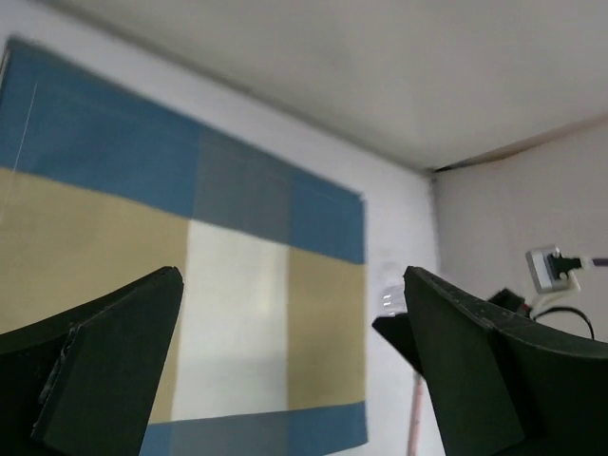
the spot at column 52, row 224 or the spot at column 405, row 201 in front:
The spot at column 52, row 224
d(the spot at column 540, row 141, the spot at column 331, row 63):
496 millimetres
the spot at column 331, row 63 camera depth:
458 millimetres
the spot at column 480, row 266 distance from viewpoint:
784 millimetres
sensor-to-spot at column 540, row 141 distance:
715 millimetres
the spot at column 92, row 284 camera depth:
314 millimetres
depth at the spot at column 332, row 360:
489 millimetres
